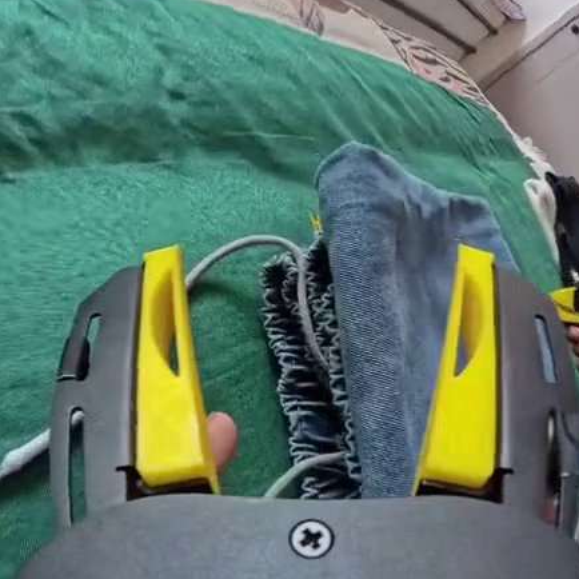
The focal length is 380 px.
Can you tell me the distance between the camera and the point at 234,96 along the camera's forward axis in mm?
384

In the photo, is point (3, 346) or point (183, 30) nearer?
point (3, 346)

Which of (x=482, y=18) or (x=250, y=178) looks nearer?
(x=250, y=178)

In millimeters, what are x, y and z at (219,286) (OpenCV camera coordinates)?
(-56, -2, 296)

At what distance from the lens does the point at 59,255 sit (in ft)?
0.771

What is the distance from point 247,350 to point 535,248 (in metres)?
0.858

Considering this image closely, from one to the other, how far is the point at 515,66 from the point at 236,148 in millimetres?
3515

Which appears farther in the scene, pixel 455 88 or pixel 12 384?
pixel 455 88

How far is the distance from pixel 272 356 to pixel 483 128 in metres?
1.038

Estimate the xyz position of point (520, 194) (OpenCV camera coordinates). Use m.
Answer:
(0.676, -0.269, 0.940)

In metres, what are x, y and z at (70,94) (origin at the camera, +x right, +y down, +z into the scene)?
(-0.198, -0.165, 0.271)

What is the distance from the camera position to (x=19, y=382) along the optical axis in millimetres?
190

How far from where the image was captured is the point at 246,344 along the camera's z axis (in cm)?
28.6

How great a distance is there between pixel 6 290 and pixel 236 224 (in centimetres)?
19.8

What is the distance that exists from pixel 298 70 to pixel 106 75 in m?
0.280

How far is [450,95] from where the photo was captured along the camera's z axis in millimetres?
879

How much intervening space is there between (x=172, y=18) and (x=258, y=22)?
0.158 m

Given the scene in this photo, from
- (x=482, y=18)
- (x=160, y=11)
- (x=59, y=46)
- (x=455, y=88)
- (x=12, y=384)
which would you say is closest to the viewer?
(x=12, y=384)

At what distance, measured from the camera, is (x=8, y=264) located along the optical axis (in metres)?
0.212

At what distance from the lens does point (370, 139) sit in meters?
0.536

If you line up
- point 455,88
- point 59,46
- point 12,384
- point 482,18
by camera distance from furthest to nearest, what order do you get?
1. point 482,18
2. point 455,88
3. point 59,46
4. point 12,384

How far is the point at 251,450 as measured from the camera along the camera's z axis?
0.252 meters

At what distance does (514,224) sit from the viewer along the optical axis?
30.94 inches
